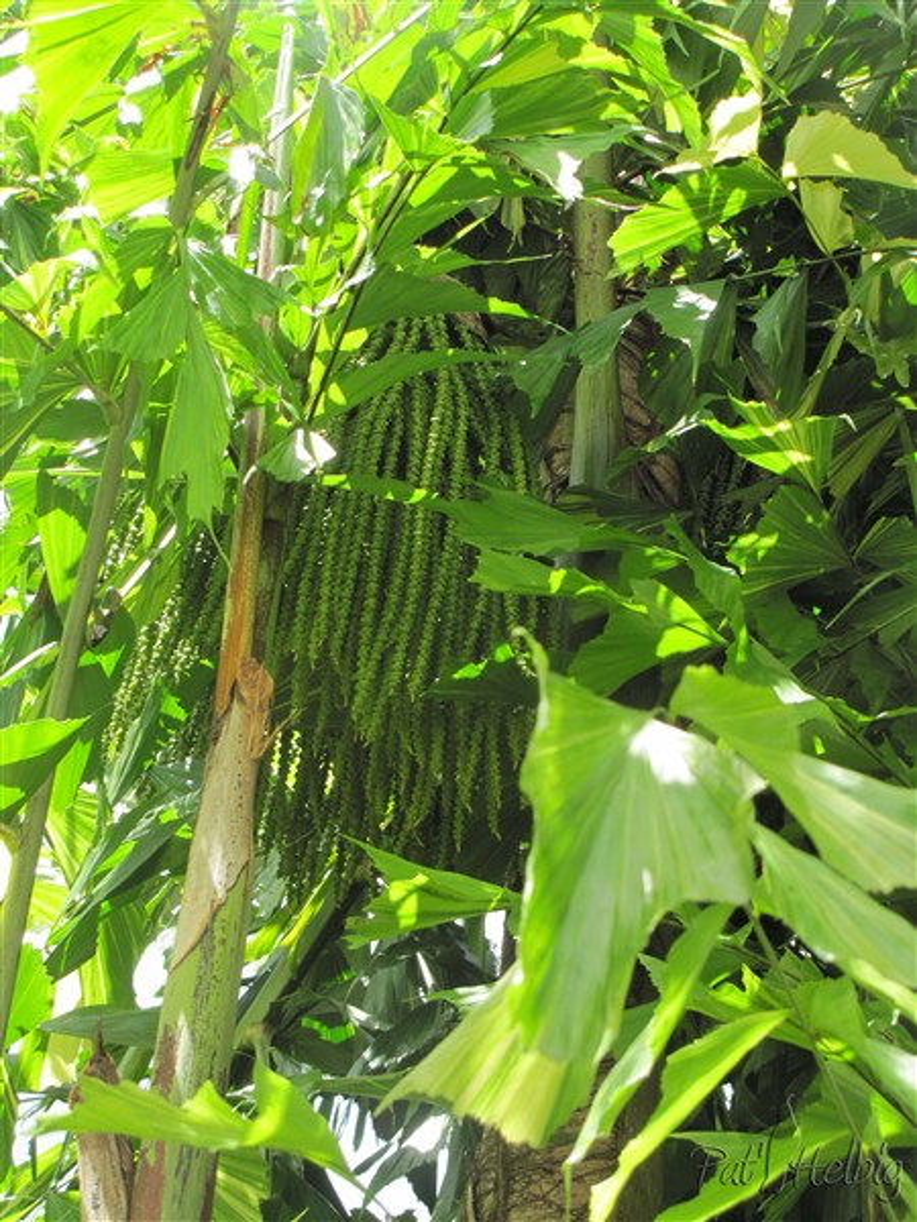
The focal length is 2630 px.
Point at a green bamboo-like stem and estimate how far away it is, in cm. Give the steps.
Pixel: (591, 308)
Opposite edges: (596, 153), (596, 483)
Size in the image = 483 − 153 = 330 px
Physical size ≈ 44.6 cm
Distance from the camera = focal length × physical size ÷ size in the image = 2630 × 44.6 ÷ 330 = 355.4 cm
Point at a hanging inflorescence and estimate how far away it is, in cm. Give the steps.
Pixel: (373, 628)
Opposite edges: (312, 876), (435, 318)
Size in the image = √((435 − 312)² + (876 − 318)²) = 571 px
Physical size ≈ 68.7 cm
Distance from the camera = focal length × physical size ÷ size in the image = 2630 × 68.7 ÷ 571 = 316.4 cm
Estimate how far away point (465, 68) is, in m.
3.095
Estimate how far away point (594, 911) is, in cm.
220.5
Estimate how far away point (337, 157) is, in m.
2.967
